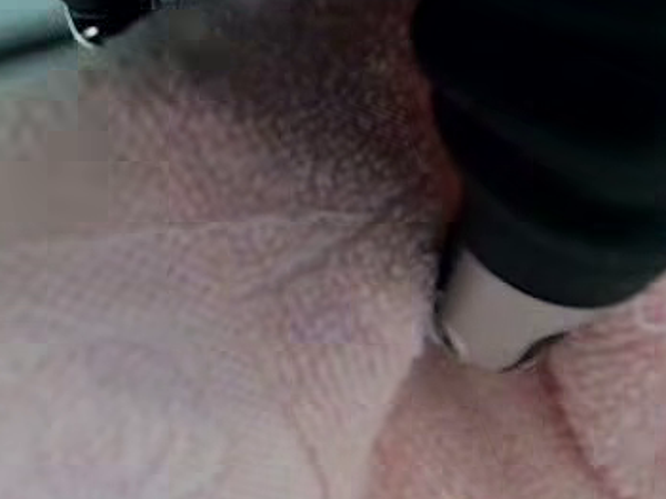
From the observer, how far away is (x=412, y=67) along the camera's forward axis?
0.118m

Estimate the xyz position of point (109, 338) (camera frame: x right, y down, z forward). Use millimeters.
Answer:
(-50, 20, 130)

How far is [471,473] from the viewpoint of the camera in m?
0.115

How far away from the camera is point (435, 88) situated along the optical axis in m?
0.091

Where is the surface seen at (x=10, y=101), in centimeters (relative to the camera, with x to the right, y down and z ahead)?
(-7.8, -3.6, 13.8)

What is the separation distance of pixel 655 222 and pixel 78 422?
118mm

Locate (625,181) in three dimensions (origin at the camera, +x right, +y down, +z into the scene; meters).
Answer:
(0.037, -0.009, 0.077)

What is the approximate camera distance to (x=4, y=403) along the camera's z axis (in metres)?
0.130

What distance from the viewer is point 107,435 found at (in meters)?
0.130

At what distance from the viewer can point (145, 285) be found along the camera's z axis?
0.422 ft

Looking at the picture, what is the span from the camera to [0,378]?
13.1 cm

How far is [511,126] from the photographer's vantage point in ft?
0.258

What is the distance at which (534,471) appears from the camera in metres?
0.113
